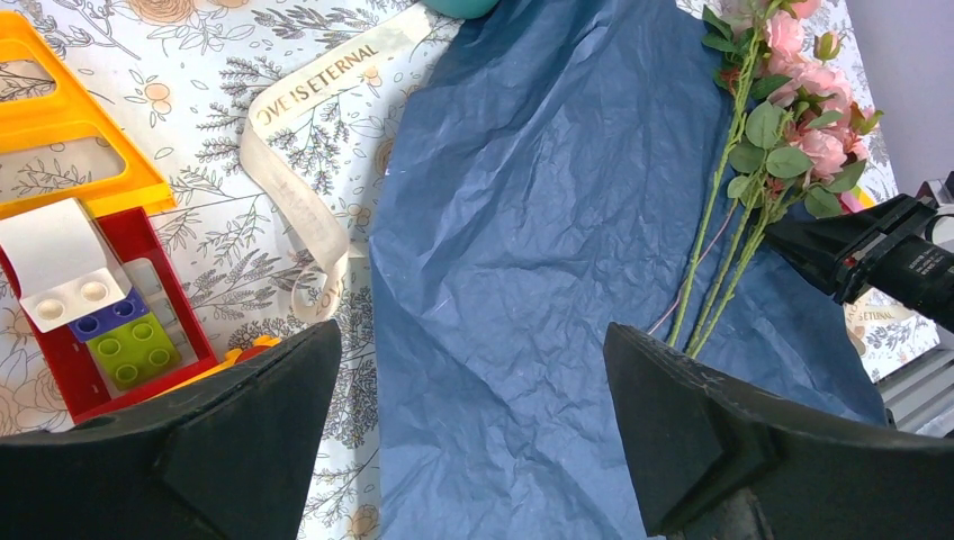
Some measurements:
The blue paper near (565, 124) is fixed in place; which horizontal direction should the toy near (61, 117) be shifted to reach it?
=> right
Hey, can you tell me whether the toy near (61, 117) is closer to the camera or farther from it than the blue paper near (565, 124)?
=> closer
